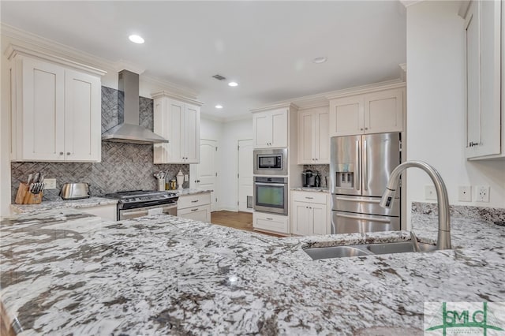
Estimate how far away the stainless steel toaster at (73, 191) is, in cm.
264.3
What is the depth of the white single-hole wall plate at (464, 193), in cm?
163.5
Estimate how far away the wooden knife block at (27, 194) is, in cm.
230.1
